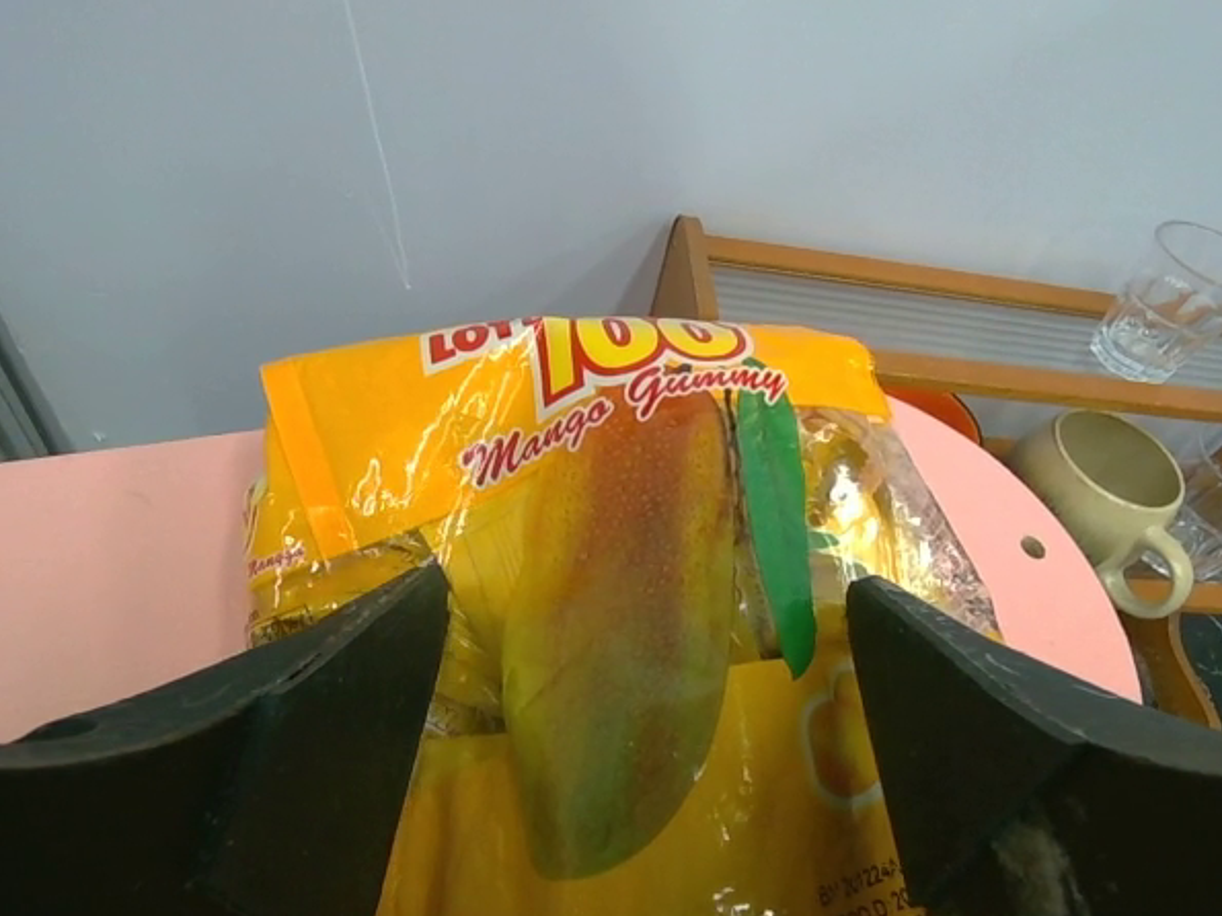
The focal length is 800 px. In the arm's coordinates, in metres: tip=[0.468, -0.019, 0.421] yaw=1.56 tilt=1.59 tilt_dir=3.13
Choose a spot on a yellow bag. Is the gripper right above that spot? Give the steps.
Yellow bag: pixel (645, 500)
Spot straight below the gripper: (641, 596)
Offset right in the image ≈ -0.003 m
Offset up in the image ≈ 0.006 m
Image right, in the arm's axes = (cos(yaw), sin(yaw)) = (cos(1.56), sin(1.56)) = (0.011, 1.000)
Image up, in the arm's axes = (-sin(yaw), cos(yaw)) = (-1.000, 0.011)
Move = offset right × image right + offset up × image up = -0.003 × (0.011, 1.000) + 0.006 × (-1.000, 0.011) = (-0.006, -0.003) m
New position = tip + move = (0.468, -0.019) + (-0.006, -0.003) = (0.462, -0.022) m
Length of the move = √((-0.006)² + (-0.003)²) = 0.007 m
Lined up (within 0.02 m)? 0.007 < 0.02, so yes
